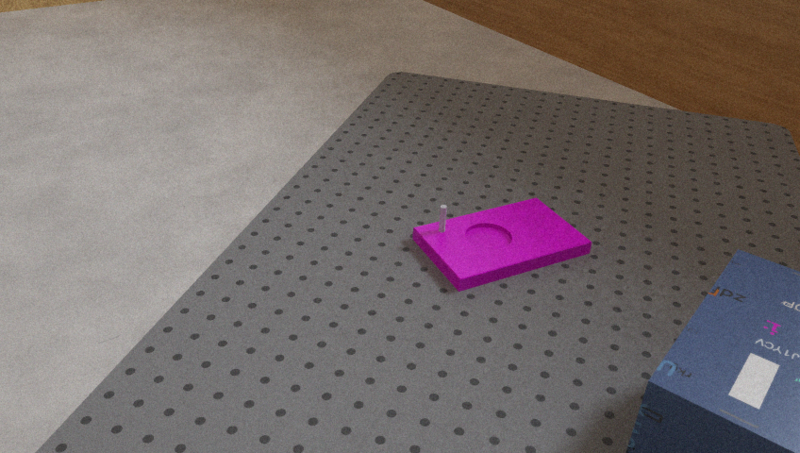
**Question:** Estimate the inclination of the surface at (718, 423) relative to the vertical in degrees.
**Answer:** 0 degrees

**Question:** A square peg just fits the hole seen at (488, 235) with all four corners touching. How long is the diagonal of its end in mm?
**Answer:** 31 mm

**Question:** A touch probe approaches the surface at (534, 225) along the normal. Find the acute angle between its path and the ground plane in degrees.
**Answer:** 90 degrees

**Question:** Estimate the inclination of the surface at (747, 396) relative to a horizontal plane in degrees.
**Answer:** 0 degrees

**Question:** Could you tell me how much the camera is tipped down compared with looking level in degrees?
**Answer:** 33 degrees

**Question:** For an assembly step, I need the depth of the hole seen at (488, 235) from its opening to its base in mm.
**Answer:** 3 mm

